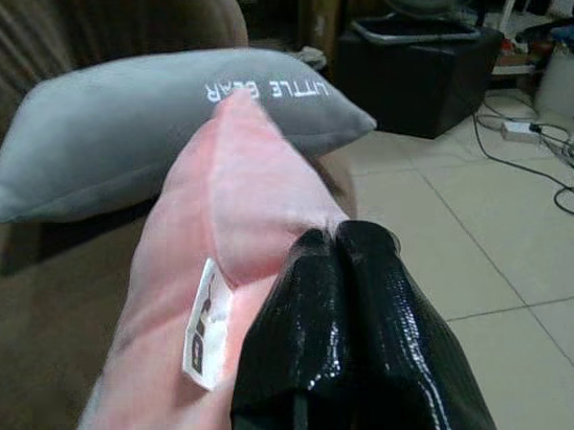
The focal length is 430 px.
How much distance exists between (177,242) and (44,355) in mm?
322

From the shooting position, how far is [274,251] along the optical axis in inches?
5.04

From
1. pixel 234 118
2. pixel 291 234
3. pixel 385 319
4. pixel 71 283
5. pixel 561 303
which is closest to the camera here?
pixel 385 319

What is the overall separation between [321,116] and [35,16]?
0.48m

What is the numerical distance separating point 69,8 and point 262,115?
0.60 m

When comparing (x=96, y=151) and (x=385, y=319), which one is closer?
(x=385, y=319)

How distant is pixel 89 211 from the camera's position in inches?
18.27

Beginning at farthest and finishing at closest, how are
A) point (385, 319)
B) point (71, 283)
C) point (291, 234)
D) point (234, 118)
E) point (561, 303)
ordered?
point (561, 303) → point (71, 283) → point (234, 118) → point (291, 234) → point (385, 319)

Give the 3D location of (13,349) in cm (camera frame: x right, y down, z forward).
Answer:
(-25.1, 12.4, 40.2)

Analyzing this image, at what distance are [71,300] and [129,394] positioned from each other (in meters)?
0.35

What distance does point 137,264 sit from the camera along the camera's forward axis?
0.18 metres

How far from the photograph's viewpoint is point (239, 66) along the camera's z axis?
50.9cm

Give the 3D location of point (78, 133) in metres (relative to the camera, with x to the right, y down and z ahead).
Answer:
(-0.209, -0.082, 0.432)

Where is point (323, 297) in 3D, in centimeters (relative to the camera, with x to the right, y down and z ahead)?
(0.6, 1.3, 6.7)

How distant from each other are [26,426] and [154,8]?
642mm

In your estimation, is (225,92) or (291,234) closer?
(291,234)

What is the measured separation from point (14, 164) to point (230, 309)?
39.3 centimetres

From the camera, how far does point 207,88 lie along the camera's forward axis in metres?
0.48

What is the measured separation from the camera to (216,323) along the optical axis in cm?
11.4

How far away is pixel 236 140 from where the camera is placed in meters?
0.22

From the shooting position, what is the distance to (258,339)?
2.59 inches

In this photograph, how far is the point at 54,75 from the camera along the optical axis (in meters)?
0.69
